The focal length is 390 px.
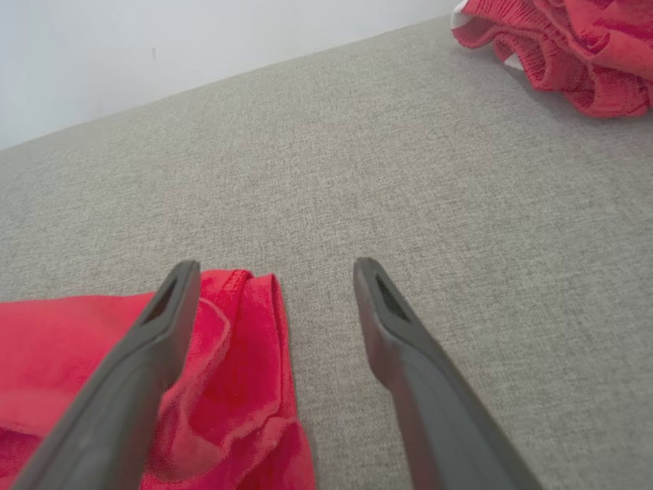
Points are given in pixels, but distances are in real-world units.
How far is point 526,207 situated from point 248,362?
0.13 metres

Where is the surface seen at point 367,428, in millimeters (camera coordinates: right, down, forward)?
(13, 58, 120)

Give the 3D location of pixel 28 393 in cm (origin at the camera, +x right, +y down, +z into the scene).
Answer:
(-11.8, 5.9, 13.8)

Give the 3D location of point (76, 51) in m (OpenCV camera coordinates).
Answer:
(-0.310, -0.242, 0.455)

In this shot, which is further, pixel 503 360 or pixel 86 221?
pixel 86 221

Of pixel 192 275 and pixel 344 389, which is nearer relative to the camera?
pixel 192 275

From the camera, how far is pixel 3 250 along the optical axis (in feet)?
0.69

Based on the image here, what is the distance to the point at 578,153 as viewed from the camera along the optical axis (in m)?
0.18

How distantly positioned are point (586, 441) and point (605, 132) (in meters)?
0.14

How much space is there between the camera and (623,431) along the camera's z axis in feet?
0.36

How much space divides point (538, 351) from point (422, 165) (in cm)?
10.1

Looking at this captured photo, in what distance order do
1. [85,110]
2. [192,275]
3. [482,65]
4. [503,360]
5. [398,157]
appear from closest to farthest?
[192,275] → [503,360] → [398,157] → [482,65] → [85,110]

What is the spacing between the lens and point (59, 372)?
14.2 centimetres

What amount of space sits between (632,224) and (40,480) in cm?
19.3

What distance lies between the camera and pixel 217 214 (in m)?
0.20

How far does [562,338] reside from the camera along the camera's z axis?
0.13 metres

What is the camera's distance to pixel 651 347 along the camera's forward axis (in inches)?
4.91

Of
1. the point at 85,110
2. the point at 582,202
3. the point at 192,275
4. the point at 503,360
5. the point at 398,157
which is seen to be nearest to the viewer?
the point at 192,275

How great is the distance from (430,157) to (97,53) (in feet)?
1.54

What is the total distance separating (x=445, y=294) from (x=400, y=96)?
5.70 inches

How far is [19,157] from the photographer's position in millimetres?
318

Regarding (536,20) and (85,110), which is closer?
(536,20)

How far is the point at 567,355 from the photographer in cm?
12.7
